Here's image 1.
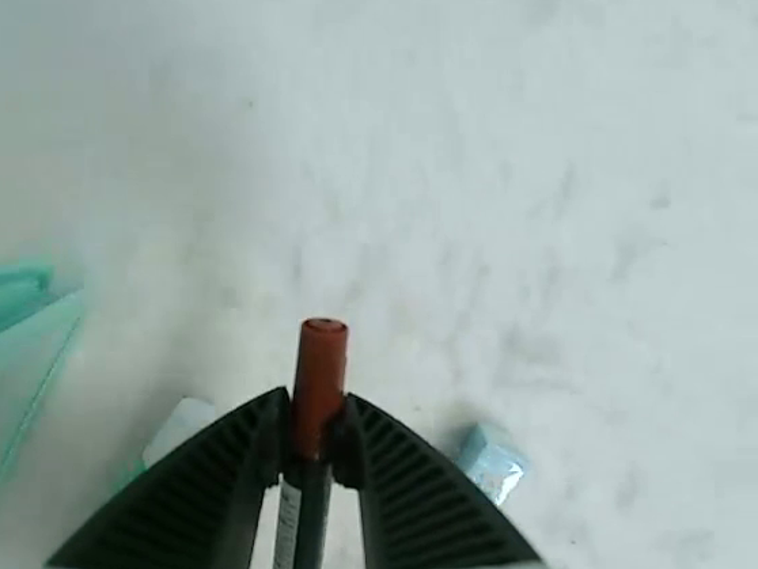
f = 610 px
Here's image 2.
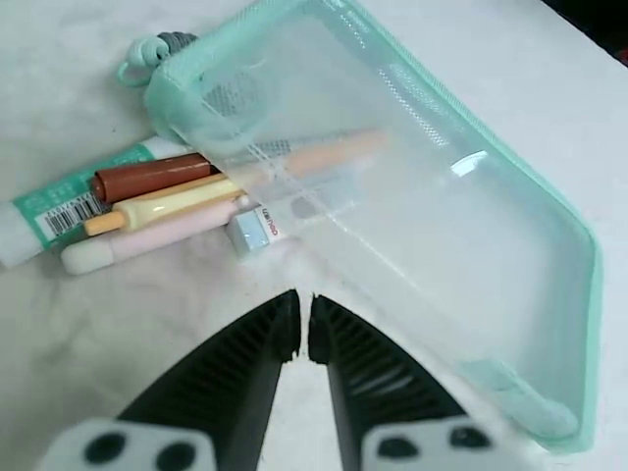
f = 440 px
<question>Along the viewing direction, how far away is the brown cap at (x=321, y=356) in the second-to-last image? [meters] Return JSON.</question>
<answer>{"answer_m": 0.127}</answer>
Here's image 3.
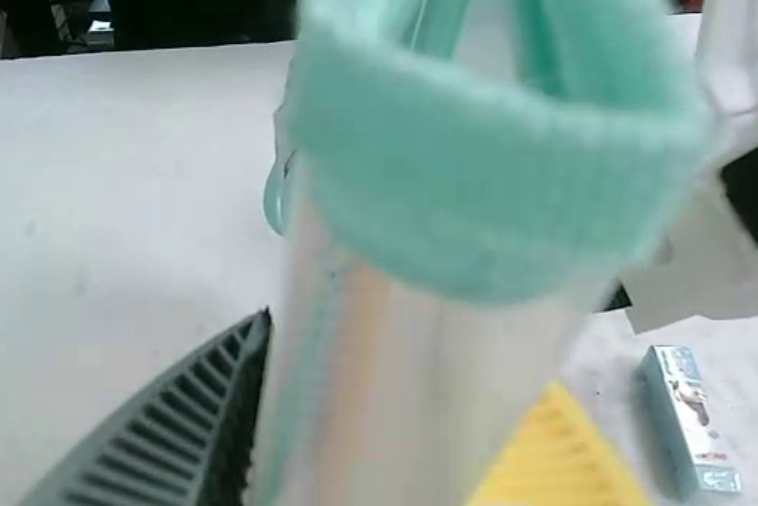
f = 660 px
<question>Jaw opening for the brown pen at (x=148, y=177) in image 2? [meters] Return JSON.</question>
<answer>{"answer_m": 0.011}</answer>
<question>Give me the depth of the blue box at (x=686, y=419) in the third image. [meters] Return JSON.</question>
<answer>{"answer_m": 0.242}</answer>
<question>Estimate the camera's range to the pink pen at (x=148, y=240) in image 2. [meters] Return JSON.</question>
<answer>{"answer_m": 0.156}</answer>
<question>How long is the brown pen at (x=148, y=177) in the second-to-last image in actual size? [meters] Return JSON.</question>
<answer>{"answer_m": 0.040}</answer>
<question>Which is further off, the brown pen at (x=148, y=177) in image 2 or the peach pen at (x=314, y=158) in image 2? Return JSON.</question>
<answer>{"answer": "peach pen"}</answer>
